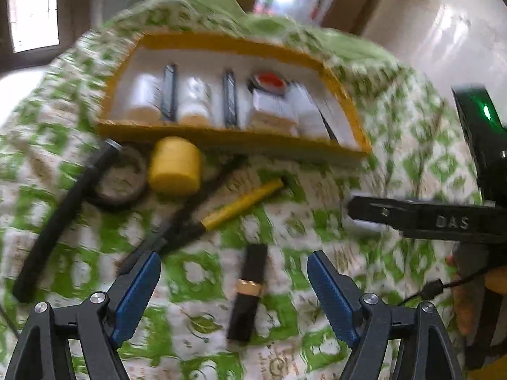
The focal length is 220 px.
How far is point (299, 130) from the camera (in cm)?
23.8
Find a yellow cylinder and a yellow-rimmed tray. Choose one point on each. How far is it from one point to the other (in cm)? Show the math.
Yellow cylinder: pixel (176, 160), depth ~ 15.6 cm
Yellow-rimmed tray: pixel (168, 45), depth ~ 25.7 cm
Difference in the image plane ~ 19.6 cm
Depth difference = 25.7 - 15.6 = 10.1 cm
Distance = sqrt(difference in the image plane**2 + depth difference**2) = sqrt(19.6**2 + 10.1**2) = 22.0 cm
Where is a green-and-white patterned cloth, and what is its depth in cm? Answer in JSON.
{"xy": [180, 362], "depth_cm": 10.6}
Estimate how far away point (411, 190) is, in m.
0.203
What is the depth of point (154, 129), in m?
0.165
